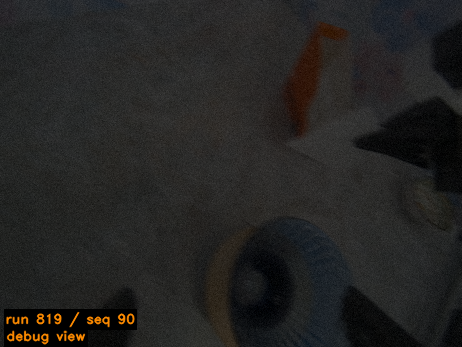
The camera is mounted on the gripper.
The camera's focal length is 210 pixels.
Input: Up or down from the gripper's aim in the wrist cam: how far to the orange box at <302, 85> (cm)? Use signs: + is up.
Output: +5
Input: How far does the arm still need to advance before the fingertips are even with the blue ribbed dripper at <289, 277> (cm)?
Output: 7
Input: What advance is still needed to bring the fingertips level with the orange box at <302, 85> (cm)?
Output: 33
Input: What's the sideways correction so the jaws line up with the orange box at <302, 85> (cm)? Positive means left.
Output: -11
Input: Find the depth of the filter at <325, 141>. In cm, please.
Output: 29
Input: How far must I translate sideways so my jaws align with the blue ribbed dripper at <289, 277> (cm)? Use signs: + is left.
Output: -5
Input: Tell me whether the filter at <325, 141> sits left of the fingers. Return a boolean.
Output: False
